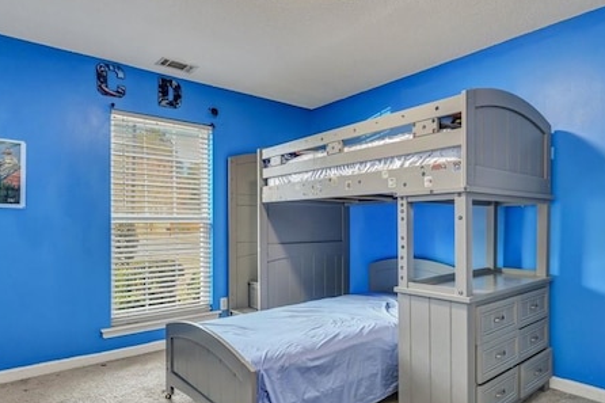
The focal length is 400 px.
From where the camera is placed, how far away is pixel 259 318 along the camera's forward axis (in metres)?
2.73

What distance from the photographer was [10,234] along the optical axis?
3141 mm

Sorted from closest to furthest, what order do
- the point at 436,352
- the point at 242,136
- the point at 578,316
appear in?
the point at 436,352, the point at 578,316, the point at 242,136

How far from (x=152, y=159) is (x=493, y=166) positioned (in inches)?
119

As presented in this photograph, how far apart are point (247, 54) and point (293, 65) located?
0.45 metres

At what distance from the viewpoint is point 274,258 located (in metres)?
3.76

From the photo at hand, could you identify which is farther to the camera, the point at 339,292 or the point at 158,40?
the point at 339,292

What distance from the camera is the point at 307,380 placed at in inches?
83.2

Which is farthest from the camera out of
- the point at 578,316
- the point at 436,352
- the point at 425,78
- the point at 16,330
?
the point at 425,78

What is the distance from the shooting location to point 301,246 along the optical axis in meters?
3.98

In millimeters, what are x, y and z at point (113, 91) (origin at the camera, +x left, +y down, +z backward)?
(1660, -956, -3649)

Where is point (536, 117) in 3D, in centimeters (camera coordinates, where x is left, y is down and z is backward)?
(-158, -56, -262)

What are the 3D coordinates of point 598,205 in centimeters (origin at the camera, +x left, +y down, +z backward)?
(-200, 3, -257)

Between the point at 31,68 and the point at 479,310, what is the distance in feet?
12.1

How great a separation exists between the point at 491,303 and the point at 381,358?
2.55 feet

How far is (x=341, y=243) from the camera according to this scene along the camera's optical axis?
4.33m

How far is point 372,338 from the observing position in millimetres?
2461

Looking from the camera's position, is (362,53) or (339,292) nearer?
(362,53)

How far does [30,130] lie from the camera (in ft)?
10.7

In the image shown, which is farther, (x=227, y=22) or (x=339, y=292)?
(x=339, y=292)

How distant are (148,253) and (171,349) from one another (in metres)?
1.39

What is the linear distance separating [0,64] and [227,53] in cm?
168

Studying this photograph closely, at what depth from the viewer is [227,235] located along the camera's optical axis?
4.21 m
